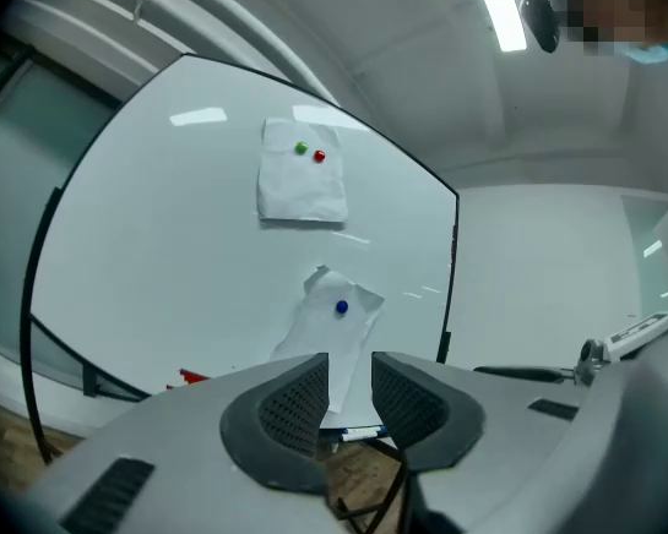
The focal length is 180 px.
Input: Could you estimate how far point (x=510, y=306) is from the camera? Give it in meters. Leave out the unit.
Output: 0.945
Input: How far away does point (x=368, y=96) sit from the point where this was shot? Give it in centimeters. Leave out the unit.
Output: 158.7
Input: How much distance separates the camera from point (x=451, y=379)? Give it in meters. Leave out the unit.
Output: 0.067
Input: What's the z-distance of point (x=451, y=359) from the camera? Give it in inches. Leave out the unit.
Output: 43.3
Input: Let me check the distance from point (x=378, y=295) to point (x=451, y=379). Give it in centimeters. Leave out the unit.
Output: 39.6
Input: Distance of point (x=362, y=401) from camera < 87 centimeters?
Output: yes
